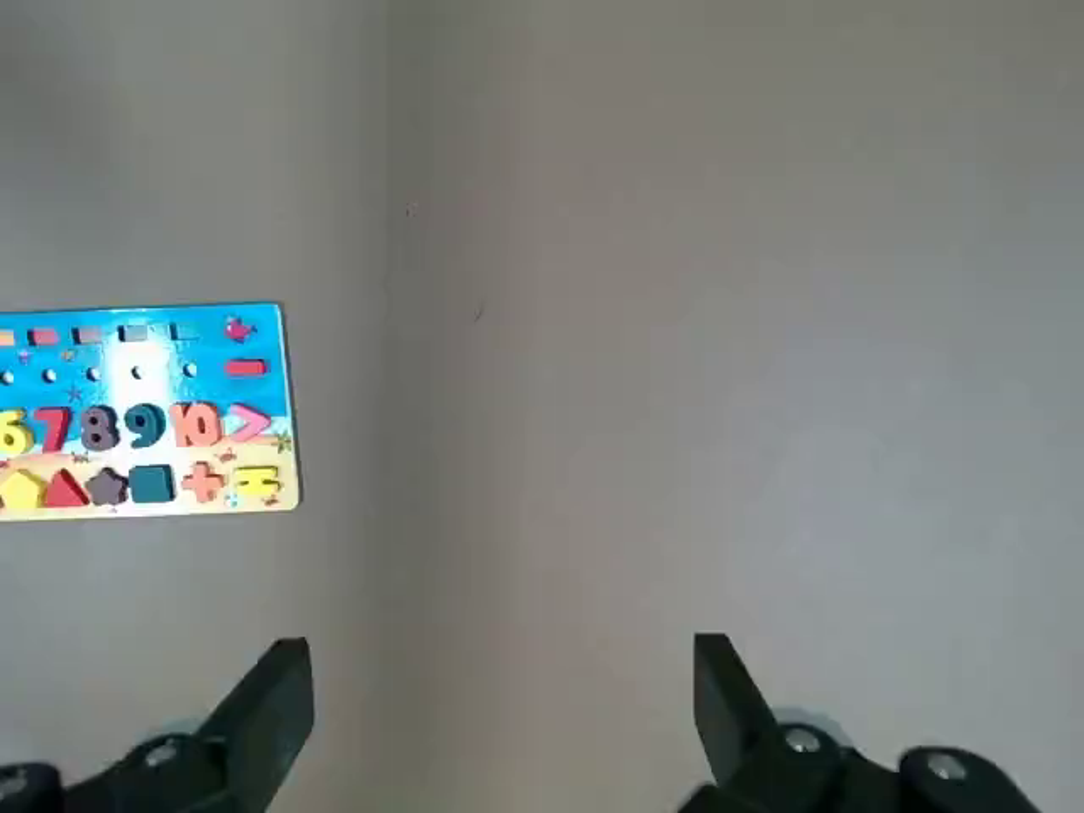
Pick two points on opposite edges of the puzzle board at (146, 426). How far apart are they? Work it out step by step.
True size: about 17.8 cm
Edges: (142, 309), (150, 514)
Apparent size = sqrt((150 - 142)^2 + (514 - 309)^2) = 205 px
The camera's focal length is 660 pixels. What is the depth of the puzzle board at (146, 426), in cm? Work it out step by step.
Depth = focal length * true size / apparent size = 660 * 17.8 / 205 = 57.3 cm
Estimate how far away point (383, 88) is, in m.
0.52
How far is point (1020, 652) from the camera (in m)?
0.59
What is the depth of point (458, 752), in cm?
60.8
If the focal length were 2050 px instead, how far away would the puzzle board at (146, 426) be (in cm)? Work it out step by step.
Depth = focal length * true size / apparent size = 2050 * 17.8 / 205 = 178.0 cm
